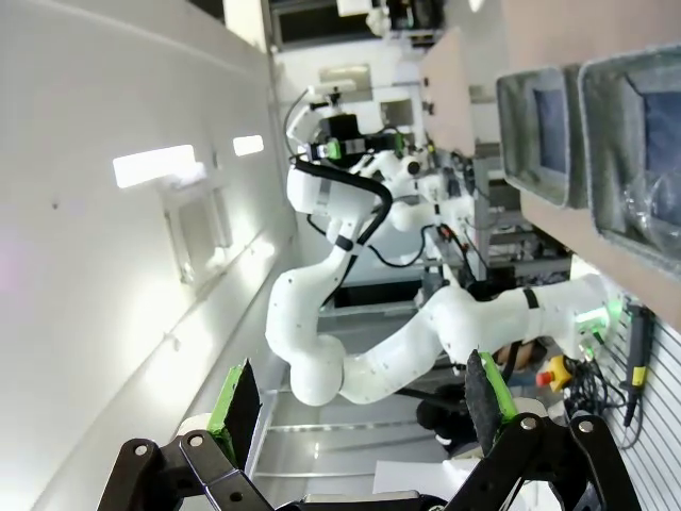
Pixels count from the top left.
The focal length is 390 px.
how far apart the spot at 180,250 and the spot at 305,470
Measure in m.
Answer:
It comes to 2.43 metres.
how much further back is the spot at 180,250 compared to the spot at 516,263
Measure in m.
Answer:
It's 0.72 metres deeper.
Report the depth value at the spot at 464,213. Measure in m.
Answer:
The depth is 1.78 metres.
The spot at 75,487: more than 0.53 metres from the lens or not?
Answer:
yes
